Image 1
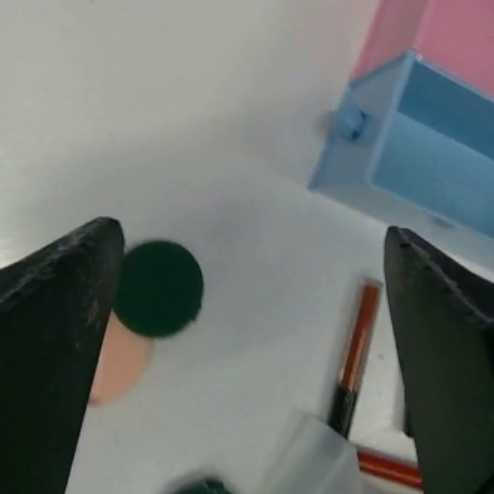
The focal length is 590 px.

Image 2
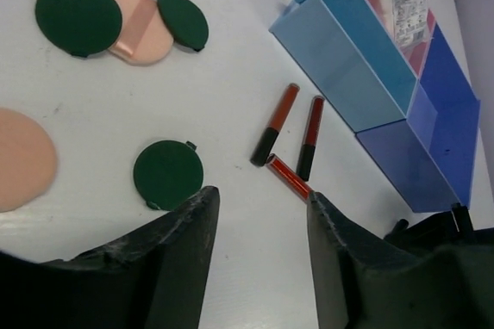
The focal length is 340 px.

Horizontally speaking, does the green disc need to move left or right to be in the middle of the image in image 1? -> Right
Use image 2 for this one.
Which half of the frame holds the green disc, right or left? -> Left
